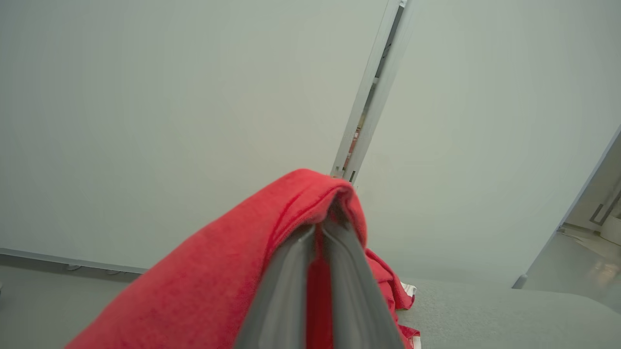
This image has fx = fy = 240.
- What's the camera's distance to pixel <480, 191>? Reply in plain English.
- The distance from the camera to pixel <480, 191> is 0.795 metres.
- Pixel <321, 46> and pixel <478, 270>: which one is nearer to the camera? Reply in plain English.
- When pixel <321, 46> and pixel <478, 270> are compared by distance to the camera, the closer is pixel <321, 46>.
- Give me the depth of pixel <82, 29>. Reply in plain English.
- In this image, the depth of pixel <82, 29> is roughly 0.464 metres.
